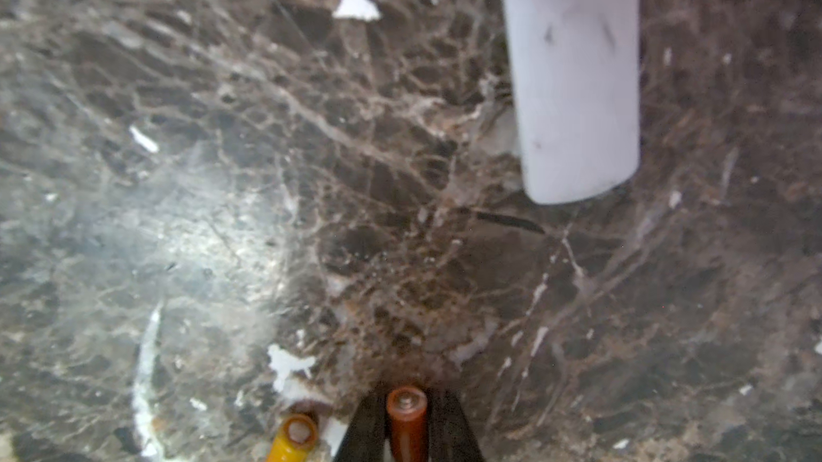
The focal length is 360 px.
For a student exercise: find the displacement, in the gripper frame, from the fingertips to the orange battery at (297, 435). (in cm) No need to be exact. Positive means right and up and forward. -3, 0, 0
